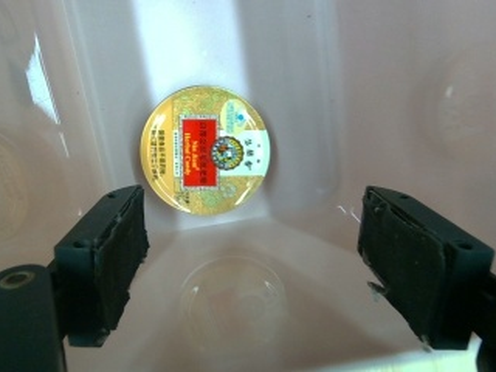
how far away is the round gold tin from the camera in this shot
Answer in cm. 17.8 centimeters.
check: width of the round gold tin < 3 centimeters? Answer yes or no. No
